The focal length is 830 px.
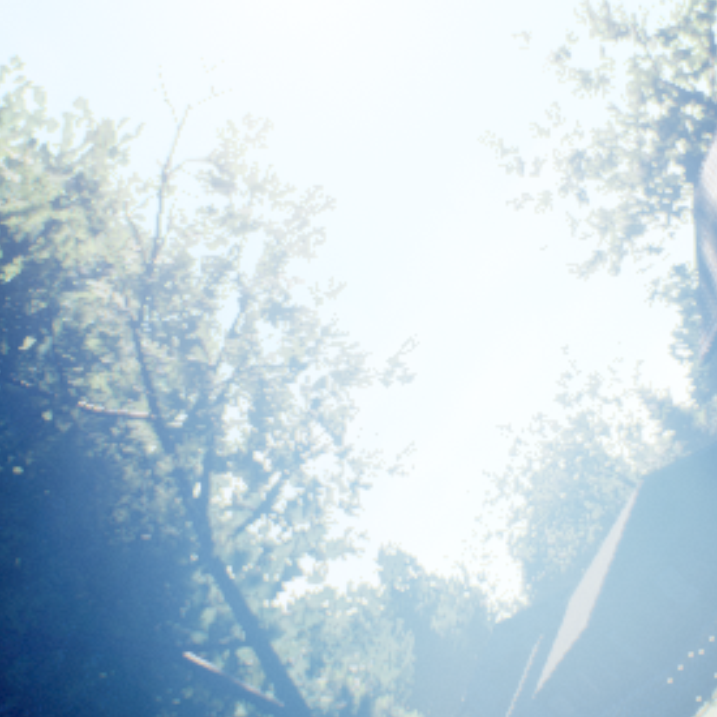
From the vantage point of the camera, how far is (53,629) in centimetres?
2051

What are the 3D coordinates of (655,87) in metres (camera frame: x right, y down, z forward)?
(13.53, -12.28, 35.77)

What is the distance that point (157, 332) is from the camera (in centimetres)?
2817

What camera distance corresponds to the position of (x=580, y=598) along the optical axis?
43.7 meters

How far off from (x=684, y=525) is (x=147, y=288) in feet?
86.7

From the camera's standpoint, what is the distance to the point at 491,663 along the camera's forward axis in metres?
64.4

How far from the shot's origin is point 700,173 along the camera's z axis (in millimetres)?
27832

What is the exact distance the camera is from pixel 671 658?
32163 mm

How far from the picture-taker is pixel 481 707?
63.7m

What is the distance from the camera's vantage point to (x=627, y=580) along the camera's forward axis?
33.8 m

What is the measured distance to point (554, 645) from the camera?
166ft

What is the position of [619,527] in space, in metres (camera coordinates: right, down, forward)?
(11.72, 7.45, 36.09)

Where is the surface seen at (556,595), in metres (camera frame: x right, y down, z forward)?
(16.26, 18.92, 66.22)
